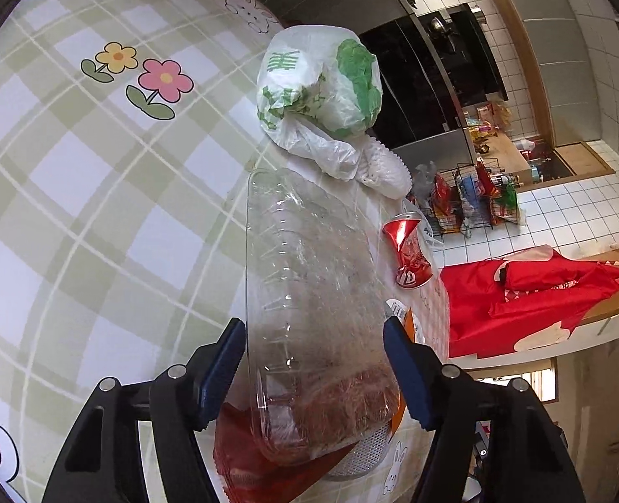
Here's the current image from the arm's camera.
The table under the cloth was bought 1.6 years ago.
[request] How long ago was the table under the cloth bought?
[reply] The table was bought 1.6 years ago.
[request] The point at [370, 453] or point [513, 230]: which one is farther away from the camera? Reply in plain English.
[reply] Point [513, 230] is more distant.
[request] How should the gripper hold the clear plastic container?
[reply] Gently, so the thin plastic doesn't crumple.
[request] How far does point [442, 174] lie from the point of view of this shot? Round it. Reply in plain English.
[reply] The depth is 66 inches.
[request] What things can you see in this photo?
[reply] A clear plastic container, a crumpled plastic bag, a crushed can, a red wrapper, a patterned tablecloth, a red apron-like cloth and some kitchen items in the background.
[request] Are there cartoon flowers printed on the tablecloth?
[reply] Yes, two of them.
